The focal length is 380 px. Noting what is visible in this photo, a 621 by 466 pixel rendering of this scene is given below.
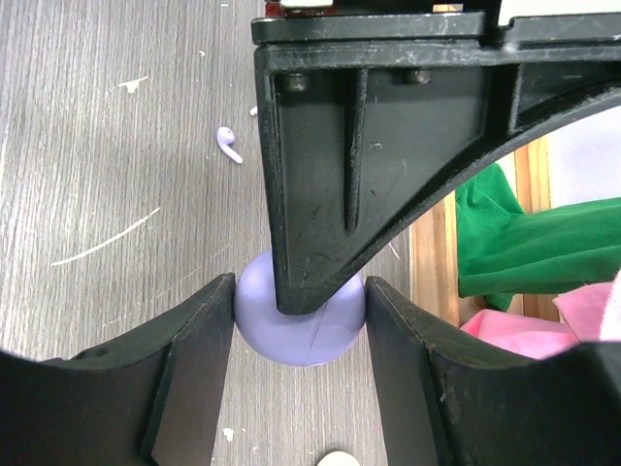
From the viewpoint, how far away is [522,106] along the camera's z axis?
86 mm

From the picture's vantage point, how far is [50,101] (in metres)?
0.259

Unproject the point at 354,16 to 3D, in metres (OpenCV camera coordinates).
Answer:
(0.009, -0.040, 0.069)

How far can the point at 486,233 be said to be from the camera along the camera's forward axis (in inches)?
18.77

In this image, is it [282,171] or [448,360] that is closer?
[448,360]

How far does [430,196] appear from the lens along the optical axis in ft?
0.339

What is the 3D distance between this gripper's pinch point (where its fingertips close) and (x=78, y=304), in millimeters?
184

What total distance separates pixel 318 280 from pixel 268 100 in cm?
5.8

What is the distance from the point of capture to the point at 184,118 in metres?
0.307

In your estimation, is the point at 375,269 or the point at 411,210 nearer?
the point at 411,210

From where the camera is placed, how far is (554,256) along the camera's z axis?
1.015 ft

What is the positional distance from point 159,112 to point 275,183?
240 mm

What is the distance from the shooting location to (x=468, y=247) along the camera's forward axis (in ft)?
1.464

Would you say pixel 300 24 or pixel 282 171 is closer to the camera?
pixel 300 24

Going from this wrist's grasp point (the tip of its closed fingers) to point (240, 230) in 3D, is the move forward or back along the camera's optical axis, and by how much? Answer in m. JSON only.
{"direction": "forward", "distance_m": 0.172}

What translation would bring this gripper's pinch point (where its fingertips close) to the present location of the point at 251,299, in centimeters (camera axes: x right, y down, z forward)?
(-1.6, 0.4, -1.8)

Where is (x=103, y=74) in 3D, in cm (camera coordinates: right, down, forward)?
(-14.9, -12.0, 27.8)

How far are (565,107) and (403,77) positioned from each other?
3.7 cm

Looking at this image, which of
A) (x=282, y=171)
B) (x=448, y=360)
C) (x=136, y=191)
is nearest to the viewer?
(x=448, y=360)

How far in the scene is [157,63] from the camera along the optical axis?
11.84 inches

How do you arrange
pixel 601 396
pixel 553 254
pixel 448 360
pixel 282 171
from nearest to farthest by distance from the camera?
pixel 601 396
pixel 448 360
pixel 282 171
pixel 553 254

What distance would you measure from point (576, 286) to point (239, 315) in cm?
27.1

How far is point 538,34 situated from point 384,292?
77 millimetres

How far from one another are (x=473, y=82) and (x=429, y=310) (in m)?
0.340

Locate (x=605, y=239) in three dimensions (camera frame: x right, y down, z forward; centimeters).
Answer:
(25.6, 0.2, 32.1)

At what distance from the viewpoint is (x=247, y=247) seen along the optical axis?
1.061 feet

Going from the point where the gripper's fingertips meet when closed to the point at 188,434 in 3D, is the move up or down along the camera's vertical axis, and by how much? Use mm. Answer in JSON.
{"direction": "down", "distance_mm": 30}
